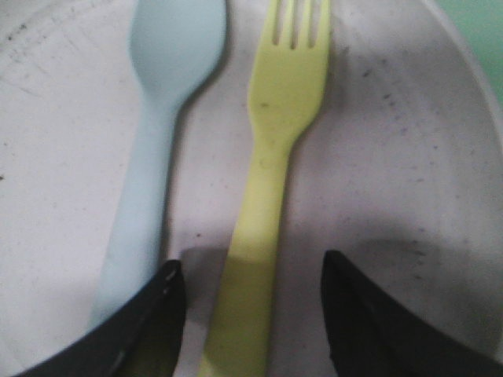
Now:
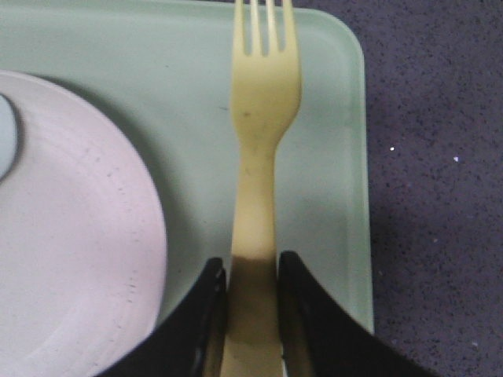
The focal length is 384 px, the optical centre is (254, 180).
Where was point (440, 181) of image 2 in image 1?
out of view
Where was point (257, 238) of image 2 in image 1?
moved
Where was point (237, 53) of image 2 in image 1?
moved
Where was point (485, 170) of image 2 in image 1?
out of view
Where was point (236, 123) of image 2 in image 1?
moved
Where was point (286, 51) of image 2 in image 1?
moved
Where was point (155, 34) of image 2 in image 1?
out of view
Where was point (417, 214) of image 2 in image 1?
out of view
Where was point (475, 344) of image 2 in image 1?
out of view
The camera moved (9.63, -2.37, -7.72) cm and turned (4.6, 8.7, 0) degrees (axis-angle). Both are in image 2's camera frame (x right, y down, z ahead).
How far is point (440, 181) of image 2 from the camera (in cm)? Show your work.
Match in image 1: out of view, so can't triangulate
Estimated depth: about 23.1 cm
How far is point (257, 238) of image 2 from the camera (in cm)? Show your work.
Match in image 1: it moved, so can't triangulate
Estimated depth: about 11.3 cm
